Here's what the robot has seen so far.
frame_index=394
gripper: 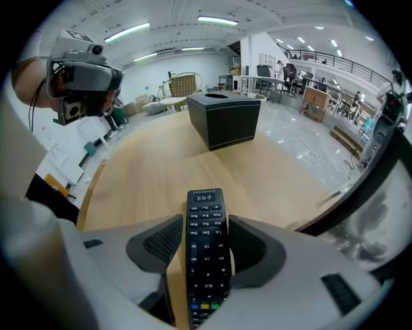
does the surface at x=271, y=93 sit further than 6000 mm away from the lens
No

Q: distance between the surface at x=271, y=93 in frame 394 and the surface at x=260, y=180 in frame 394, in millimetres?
Around 4188 mm.

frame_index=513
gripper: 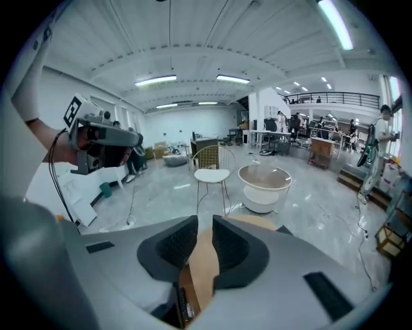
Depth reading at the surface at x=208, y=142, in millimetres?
I'd say 1918 mm.

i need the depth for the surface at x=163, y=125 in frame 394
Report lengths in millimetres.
Roughly 347 mm from the viewpoint.

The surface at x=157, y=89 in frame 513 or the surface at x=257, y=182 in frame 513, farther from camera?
The surface at x=157, y=89 in frame 513, it's more distant.

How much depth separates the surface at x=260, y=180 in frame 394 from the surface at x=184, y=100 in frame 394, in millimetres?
The surface at x=184, y=100 in frame 394 is farther by 676 mm.

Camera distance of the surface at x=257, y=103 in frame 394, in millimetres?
I'd say 158 mm.

